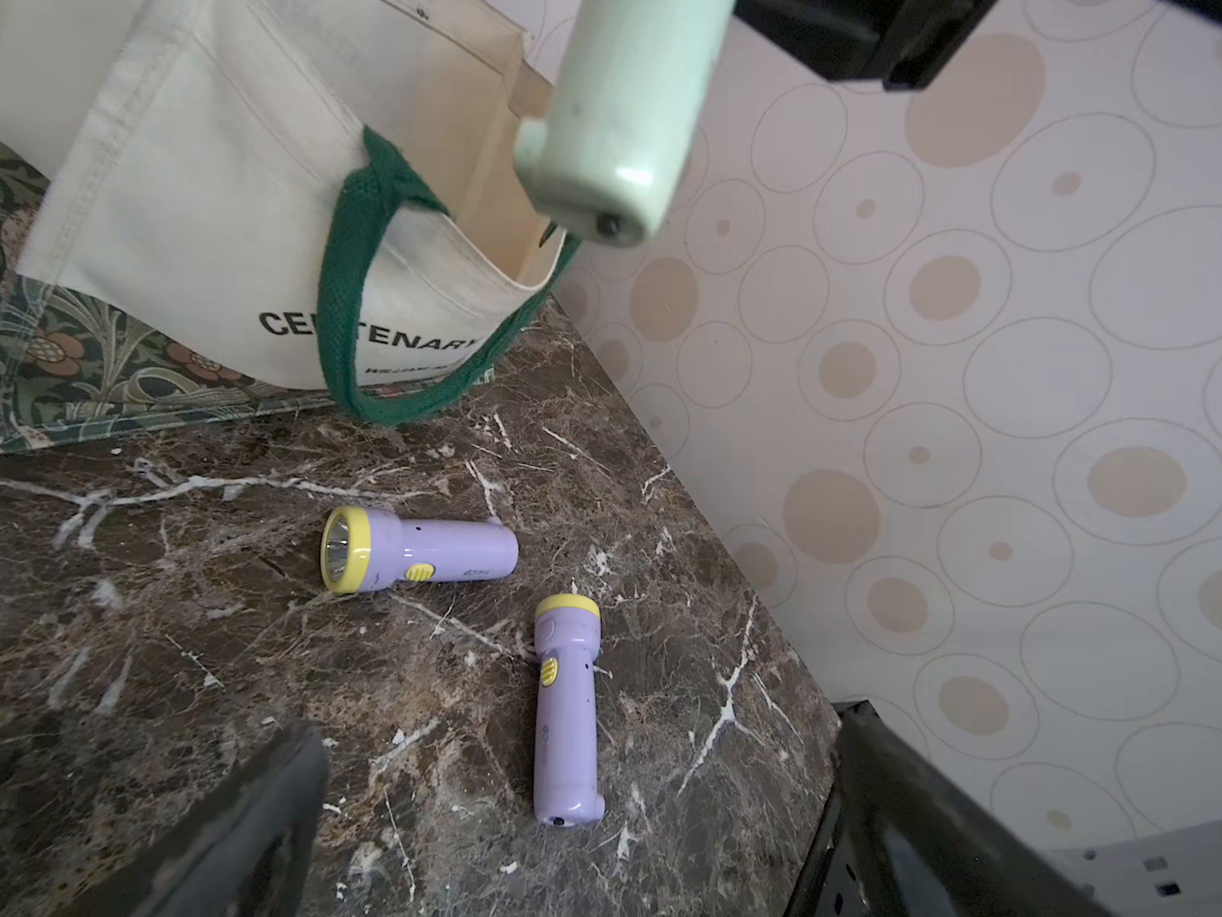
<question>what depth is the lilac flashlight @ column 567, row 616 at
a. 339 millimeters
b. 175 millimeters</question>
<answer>a</answer>
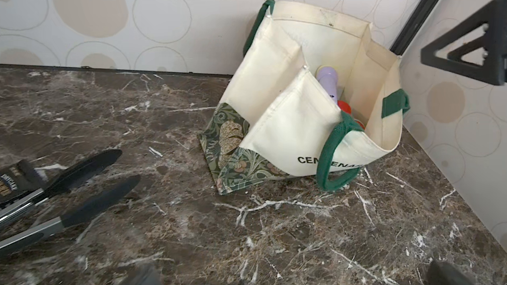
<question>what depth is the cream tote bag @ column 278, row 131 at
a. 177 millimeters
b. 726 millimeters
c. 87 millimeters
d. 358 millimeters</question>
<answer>d</answer>
